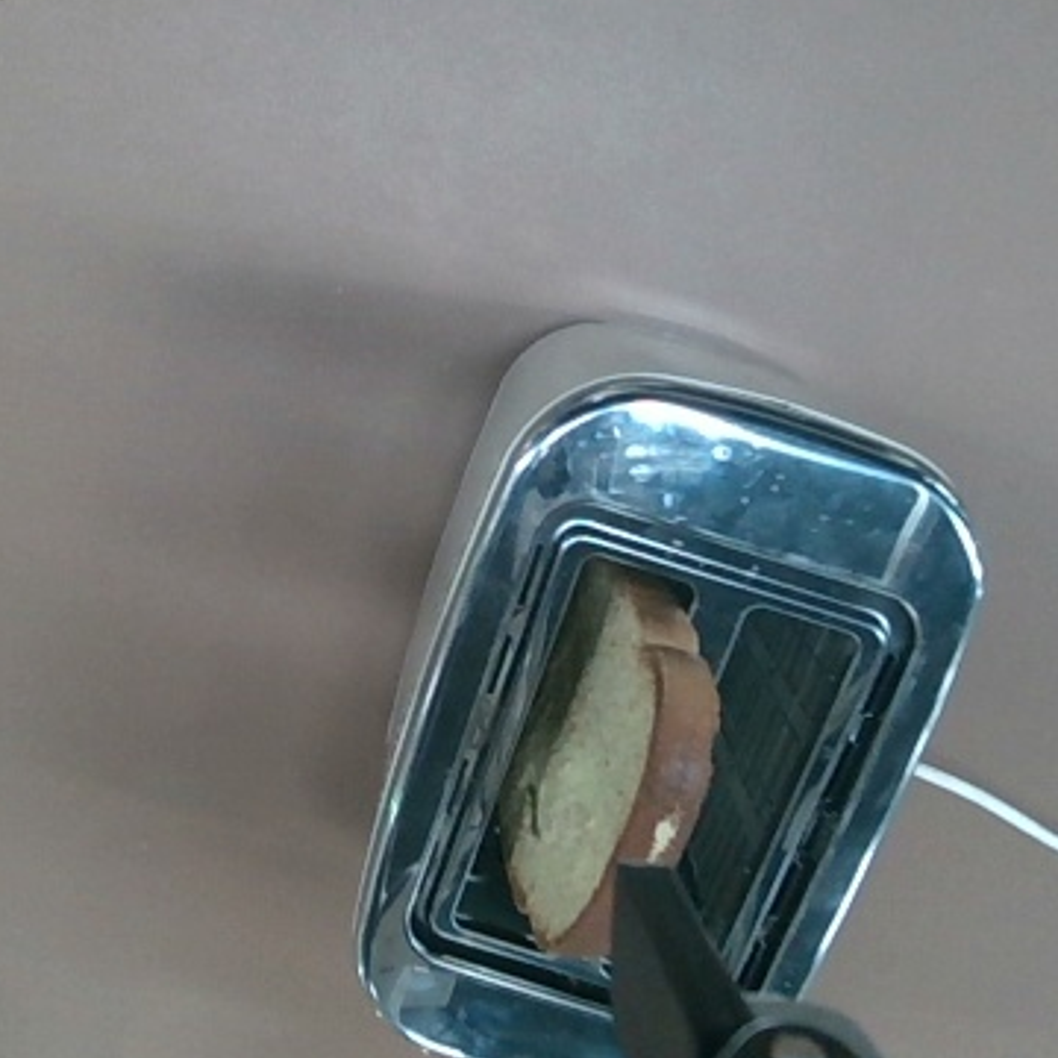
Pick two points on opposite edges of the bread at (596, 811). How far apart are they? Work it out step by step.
Physical size ≈ 11.1 cm
Edge pixels: (547, 950), (672, 598)
Size in pixels = √((672 − 547)² + (950 − 598)²) = 374 px
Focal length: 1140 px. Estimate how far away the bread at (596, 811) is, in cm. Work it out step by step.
Distance = focal length × physical size ÷ size in pixels = 1140 × 11.1 ÷ 374 = 33.8 cm
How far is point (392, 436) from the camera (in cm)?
53.0
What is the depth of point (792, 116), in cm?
48.0
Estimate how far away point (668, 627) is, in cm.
33.7
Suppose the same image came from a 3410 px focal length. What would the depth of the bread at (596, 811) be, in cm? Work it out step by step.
Distance = focal length × physical size ÷ size in pixels = 3410 × 11.1 ÷ 374 = 101.2 cm
